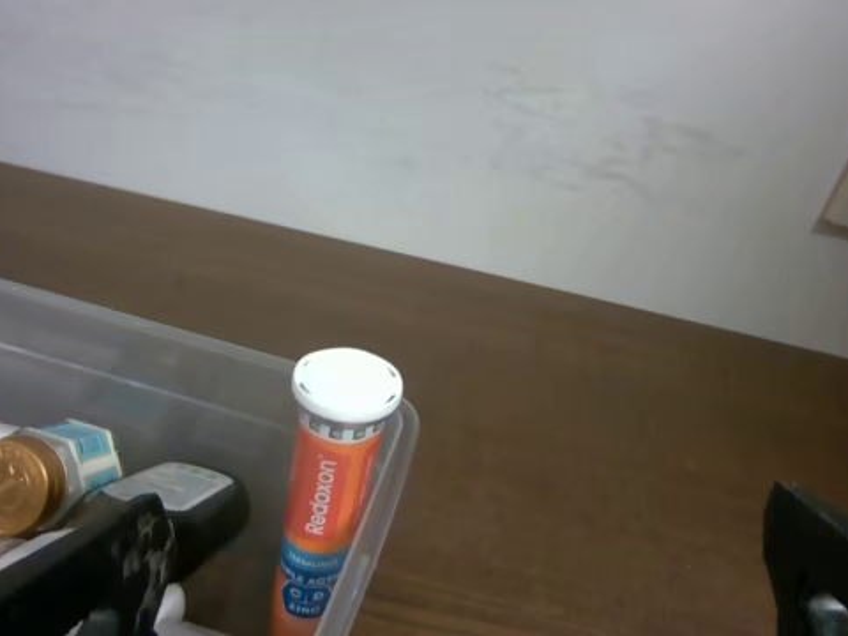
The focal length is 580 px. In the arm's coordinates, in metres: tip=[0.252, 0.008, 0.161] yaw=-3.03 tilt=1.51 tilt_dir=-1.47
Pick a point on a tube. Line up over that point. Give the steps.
Tube: at (327, 495)
Going straight down, the gripper lands: below the image
Error right in the image ≈ -0.025 m
Error up in the image ≈ 0.069 m
Image right, in the arm's axes = (cos(yaw), sin(yaw)) = (cos(-3.03), sin(-3.03)) = (-0.994, -0.111)
Image up, in the arm's axes = (-sin(yaw), cos(yaw)) = (0.111, -0.994)
Move = error right · image right + error up · image up = -0.025 · (-0.994, -0.111) + 0.069 · (0.111, -0.994) = (0.033, -0.066) m
Target = tip + move = (0.252, 0.008) + (0.033, -0.066) = (0.285, -0.058) m
Length of the move = √(0.033² + (-0.066)²) = 0.074 m
Already lined up (within 0.02 m)? 0.074 ≥ 0.02, so no
